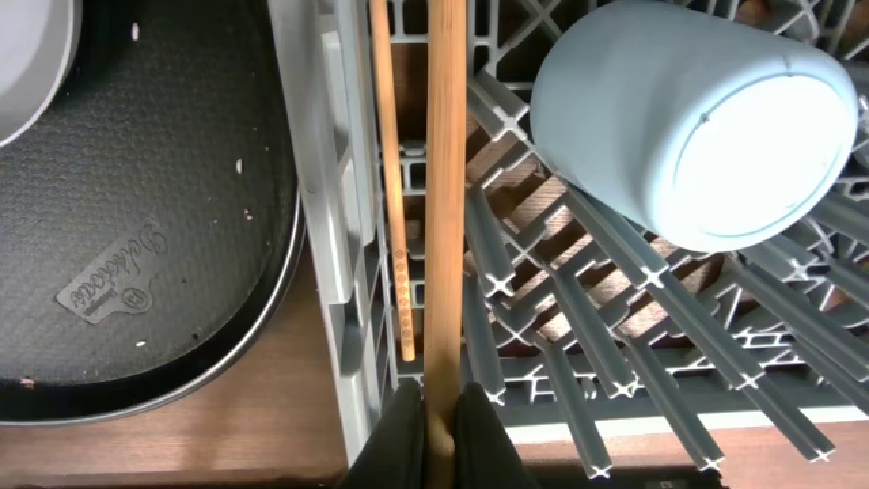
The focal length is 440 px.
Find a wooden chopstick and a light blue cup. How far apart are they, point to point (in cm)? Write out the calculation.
Wooden chopstick: pixel (446, 204), depth ≈ 7.9 cm
Light blue cup: pixel (693, 122), depth ≈ 11.0 cm
Gap in the image plane ≈ 6.7 cm
Depth gap = 11.0 - 7.9 = 3.1 cm
Straight-line distance = √(gap in the image plane² + depth gap²) = √(6.7² + 3.1²) = 7.4 cm
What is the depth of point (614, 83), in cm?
13.5
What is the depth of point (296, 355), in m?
0.279
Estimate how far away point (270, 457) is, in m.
0.321
